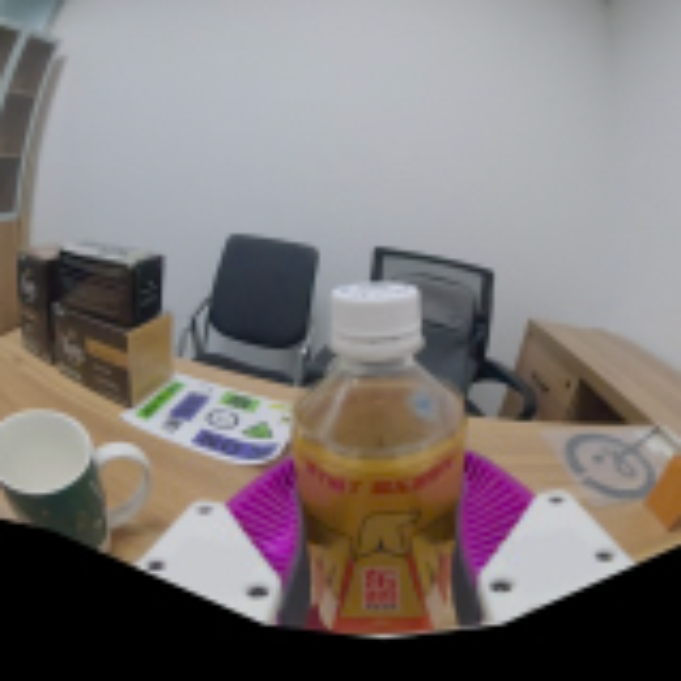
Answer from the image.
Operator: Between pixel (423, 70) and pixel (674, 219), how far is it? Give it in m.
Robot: approx. 1.196 m
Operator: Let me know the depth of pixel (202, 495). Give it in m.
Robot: approx. 0.298 m
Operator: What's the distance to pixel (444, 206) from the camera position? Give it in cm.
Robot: approx. 142.1 cm
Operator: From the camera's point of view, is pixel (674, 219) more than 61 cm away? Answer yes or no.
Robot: yes
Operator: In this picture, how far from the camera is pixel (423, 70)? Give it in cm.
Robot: approx. 123.3 cm
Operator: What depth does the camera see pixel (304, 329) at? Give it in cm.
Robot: approx. 134.7 cm
